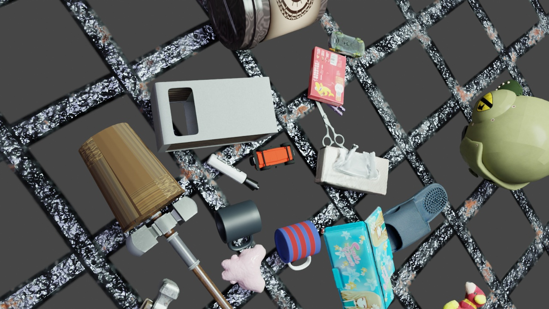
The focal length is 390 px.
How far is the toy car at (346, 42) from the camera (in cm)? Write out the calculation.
Edge pixels: (328, 39), (364, 50)
Physical size across the view ~ 9.4 cm
Size in the image = sqrt((364 - 328)**2 + (50 - 39)**2) = 38 px
Distance = focal length * physical size / size in the image = 390 * 9.4 / 38 = 96.5 cm
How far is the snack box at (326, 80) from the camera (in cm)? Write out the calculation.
Edge pixels: (330, 51), (325, 103)
Physical size across the view ~ 12.8 cm
Size in the image = sqrt((330 - 325)**2 + (103 - 51)**2) = 52 px
Distance = focal length * physical size / size in the image = 390 * 12.8 / 52 = 96.0 cm
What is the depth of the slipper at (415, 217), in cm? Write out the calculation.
Edge pixels: (387, 233), (447, 195)
Physical size across the view ~ 17.7 cm
Size in the image = sqrt((447 - 387)**2 + (233 - 195)**2) = 71 px
Distance = focal length * physical size / size in the image = 390 * 17.7 / 71 = 97.2 cm
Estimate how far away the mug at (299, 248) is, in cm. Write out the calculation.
Edge pixels: (290, 225), (303, 269)
Physical size across the view ~ 10.1 cm
Size in the image = sqrt((303 - 290)**2 + (269 - 225)**2) = 46 px
Distance = focal length * physical size / size in the image = 390 * 10.1 / 46 = 85.6 cm
